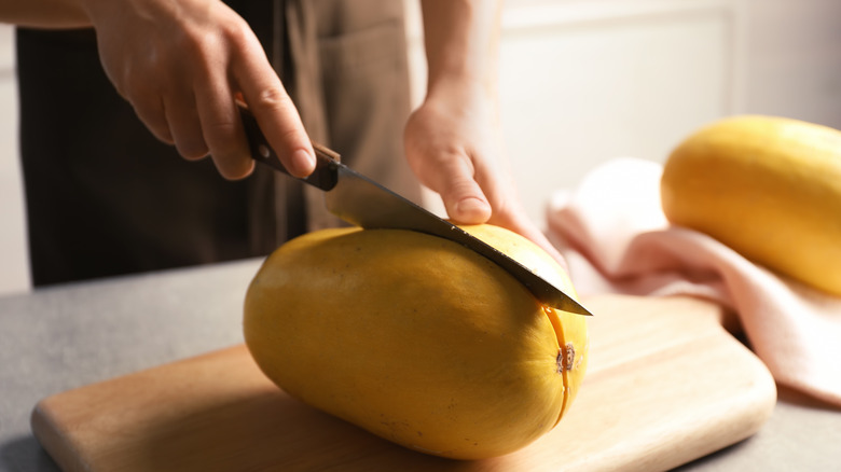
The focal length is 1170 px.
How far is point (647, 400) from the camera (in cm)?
69.6
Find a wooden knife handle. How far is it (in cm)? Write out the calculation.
Position in the image: (273, 161)
Edges: (243, 126), (336, 178)
Size in pixels = √((336 − 243)² + (178 − 126)²) = 107 px
Actual size ≈ 6.3 cm
Depth = focal length × actual size ÷ size in pixels = 1170 × 6.3 ÷ 107 = 68.9 cm
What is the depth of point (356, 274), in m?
0.632
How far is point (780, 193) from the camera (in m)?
0.830
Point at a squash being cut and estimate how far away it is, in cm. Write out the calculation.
Position in the image: (418, 338)
Edges: (247, 296), (580, 377)
Size in pixels = √((580 − 247)² + (377 − 296)²) = 343 px
Actual size ≈ 17.9 cm
Depth = focal length × actual size ÷ size in pixels = 1170 × 17.9 ÷ 343 = 61.1 cm
